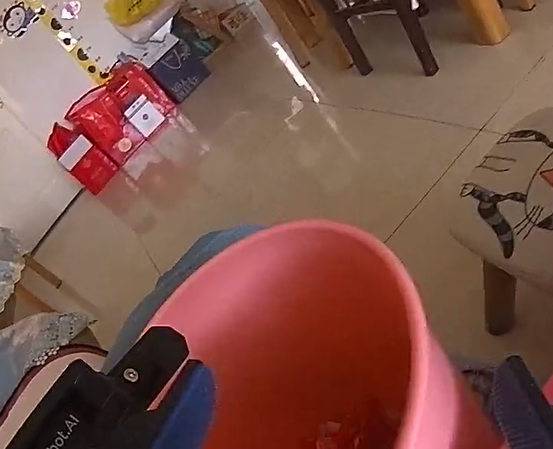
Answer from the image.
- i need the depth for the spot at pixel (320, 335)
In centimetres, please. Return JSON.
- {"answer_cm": 29.8}
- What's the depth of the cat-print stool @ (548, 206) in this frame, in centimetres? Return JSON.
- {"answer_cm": 44.8}
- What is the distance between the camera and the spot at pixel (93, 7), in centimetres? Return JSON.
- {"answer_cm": 280.5}
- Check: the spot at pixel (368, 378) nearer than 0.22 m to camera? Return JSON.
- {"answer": false}
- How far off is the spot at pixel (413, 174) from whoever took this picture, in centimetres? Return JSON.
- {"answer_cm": 106.6}
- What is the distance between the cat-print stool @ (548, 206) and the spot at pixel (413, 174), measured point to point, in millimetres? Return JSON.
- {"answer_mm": 626}
